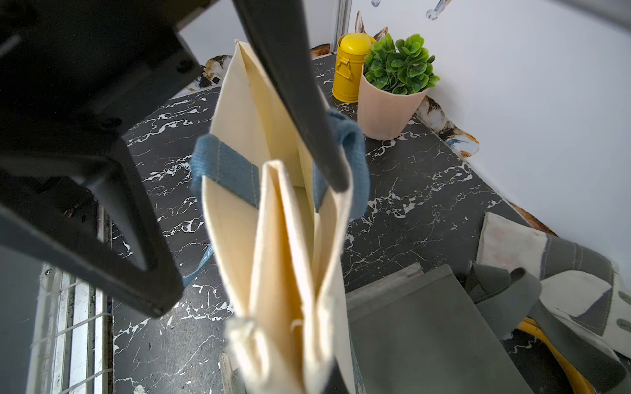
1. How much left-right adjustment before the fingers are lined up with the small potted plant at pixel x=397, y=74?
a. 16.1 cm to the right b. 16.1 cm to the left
a. 16.1 cm to the right
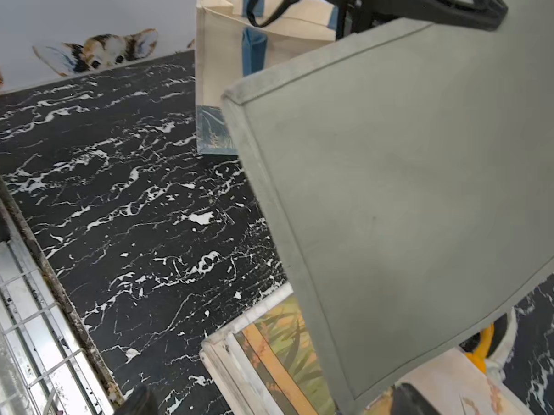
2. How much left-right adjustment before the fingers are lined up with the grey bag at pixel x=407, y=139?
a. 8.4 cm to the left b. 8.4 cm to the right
b. 8.4 cm to the right
